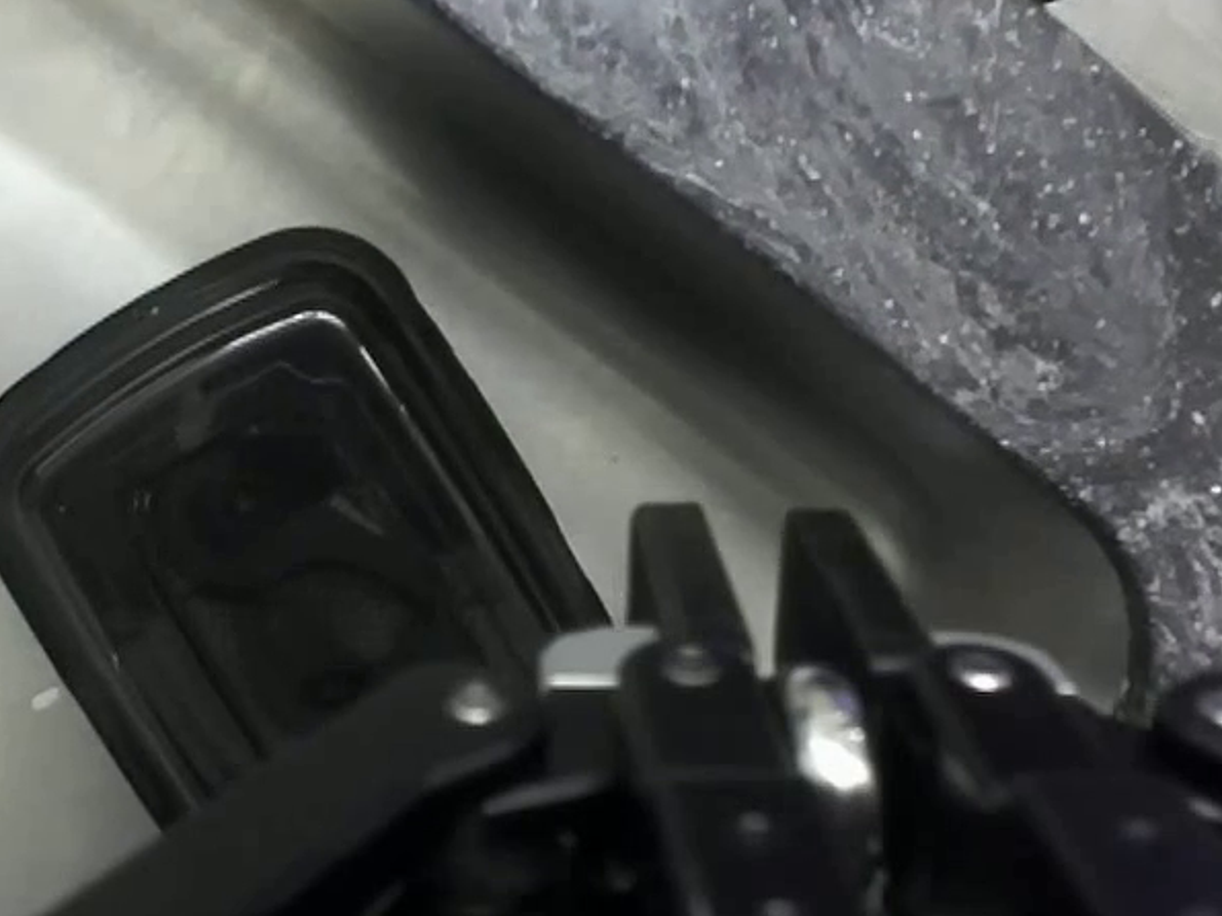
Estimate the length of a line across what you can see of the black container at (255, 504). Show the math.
Real size ≈ 15.4 cm
Edge pixels: (54, 661), (485, 405)
Apparent size = √((485 - 54)² + (661 - 405)²) = 501 px
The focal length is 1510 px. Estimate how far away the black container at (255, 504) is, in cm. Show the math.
Distance from the camera = focal length × real size / apparent size = 1510 × 15.4 / 501 = 46.4 cm
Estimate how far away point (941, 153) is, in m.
0.352
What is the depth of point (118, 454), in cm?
44.1
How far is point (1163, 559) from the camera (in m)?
0.373
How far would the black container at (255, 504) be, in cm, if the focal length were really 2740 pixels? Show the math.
Distance from the camera = focal length × real size / apparent size = 2740 × 15.4 / 501 = 84.2 cm
